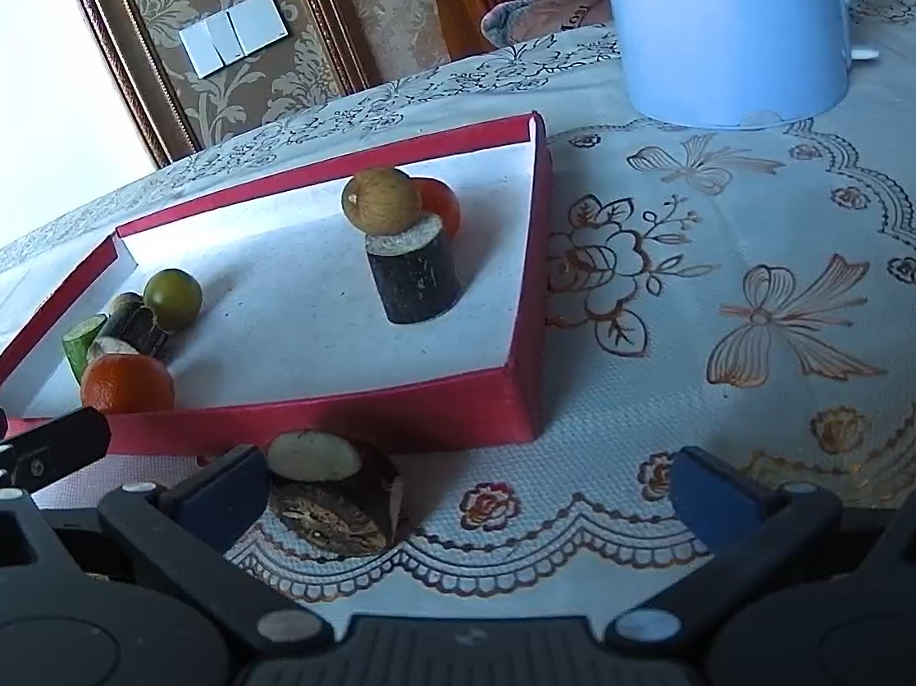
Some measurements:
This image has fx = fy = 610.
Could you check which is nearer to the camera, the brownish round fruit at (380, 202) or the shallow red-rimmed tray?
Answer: Going with the brownish round fruit.
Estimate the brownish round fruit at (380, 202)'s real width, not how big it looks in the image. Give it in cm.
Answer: Somewhere near 3.0 centimeters.
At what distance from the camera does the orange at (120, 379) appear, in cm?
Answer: 22.0 centimeters.
